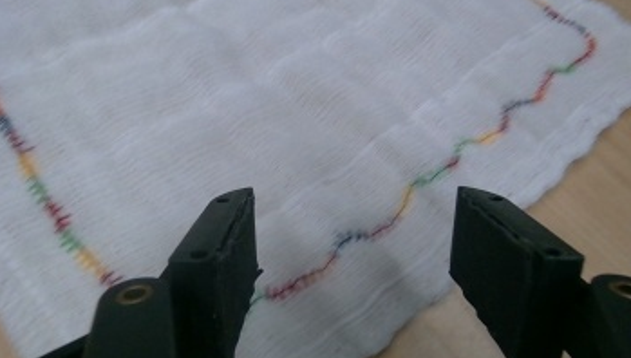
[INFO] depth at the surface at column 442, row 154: 150 millimeters
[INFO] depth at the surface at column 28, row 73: 149 millimeters
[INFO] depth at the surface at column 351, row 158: 145 millimeters
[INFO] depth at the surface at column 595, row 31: 187 millimeters
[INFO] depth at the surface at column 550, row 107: 164 millimeters
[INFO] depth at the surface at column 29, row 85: 147 millimeters
